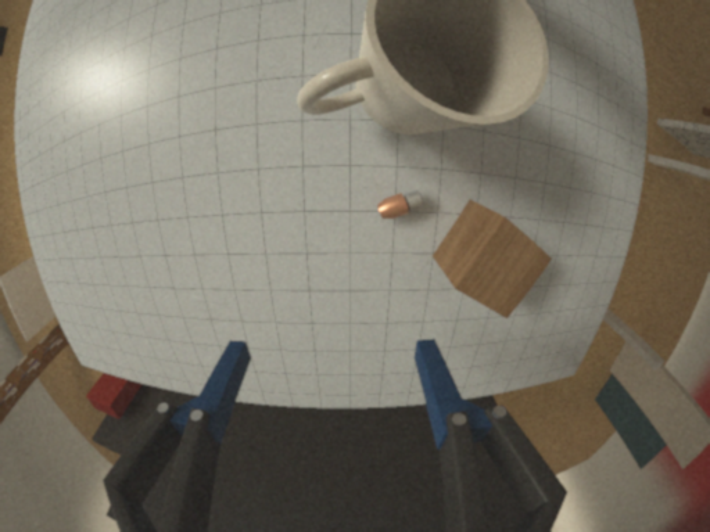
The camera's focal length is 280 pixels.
Q: Looking at this photo, what's the depth of the plug at x=400, y=204 in mm? Return JSON.
A: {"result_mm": 196}
Q: Looking at this photo, what's the depth of the block at x=490, y=259 in mm? Return JSON.
A: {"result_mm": 169}
Q: Looking at this photo, what's the depth of point x=398, y=409 in mm? Return JSON.
A: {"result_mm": 589}
